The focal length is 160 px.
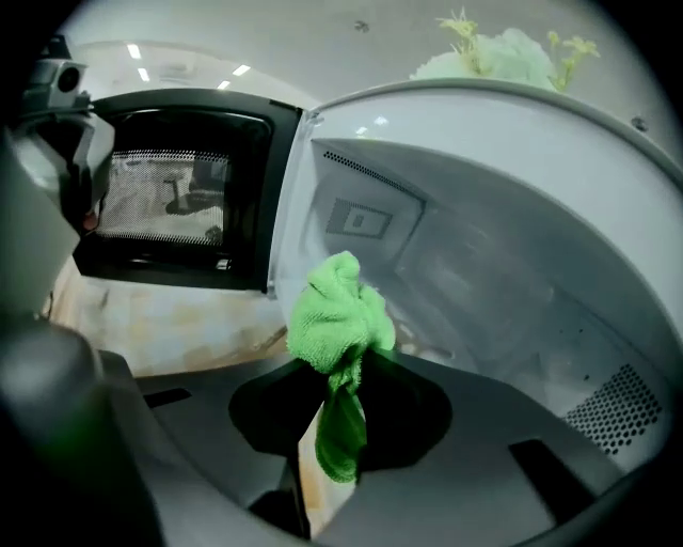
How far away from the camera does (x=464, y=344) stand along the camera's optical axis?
0.235 m

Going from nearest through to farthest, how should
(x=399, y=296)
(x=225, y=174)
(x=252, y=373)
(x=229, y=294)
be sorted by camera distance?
(x=252, y=373) < (x=225, y=174) < (x=229, y=294) < (x=399, y=296)

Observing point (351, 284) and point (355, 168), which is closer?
point (351, 284)

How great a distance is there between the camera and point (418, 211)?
28.6 centimetres

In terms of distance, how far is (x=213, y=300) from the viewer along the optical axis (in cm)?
19.7

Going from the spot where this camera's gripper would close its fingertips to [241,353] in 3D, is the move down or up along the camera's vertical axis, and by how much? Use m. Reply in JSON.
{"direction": "down", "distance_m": 0.046}

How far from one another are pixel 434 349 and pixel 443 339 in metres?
0.041

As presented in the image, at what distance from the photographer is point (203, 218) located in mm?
153

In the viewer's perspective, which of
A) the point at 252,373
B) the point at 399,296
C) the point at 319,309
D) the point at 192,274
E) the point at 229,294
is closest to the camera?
the point at 252,373

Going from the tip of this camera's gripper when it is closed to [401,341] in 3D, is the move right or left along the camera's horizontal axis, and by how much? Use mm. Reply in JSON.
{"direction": "right", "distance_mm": 87}

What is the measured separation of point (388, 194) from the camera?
0.238 m

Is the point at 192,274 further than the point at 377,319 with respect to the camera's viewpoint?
Yes

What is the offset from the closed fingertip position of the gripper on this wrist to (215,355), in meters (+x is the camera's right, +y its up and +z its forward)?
(-0.141, -0.046, 0.037)

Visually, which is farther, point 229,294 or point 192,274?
point 229,294

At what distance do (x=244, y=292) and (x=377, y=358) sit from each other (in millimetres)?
218

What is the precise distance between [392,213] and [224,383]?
0.316 meters

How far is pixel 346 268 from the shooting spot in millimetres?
106

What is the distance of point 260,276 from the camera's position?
0.708ft

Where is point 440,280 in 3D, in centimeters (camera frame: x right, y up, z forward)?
(19.4, -2.3, 29.3)

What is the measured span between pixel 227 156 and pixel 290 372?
0.199m

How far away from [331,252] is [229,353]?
0.676 feet

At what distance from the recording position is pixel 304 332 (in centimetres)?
8.4

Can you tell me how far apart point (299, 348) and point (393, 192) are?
24.8 cm

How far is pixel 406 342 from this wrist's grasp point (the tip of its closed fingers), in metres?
0.142

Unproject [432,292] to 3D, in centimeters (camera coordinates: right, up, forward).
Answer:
(18.4, -4.7, 30.4)

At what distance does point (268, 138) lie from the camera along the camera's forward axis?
0.403 ft

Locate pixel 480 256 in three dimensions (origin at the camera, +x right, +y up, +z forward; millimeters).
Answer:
(239, 21, 229)
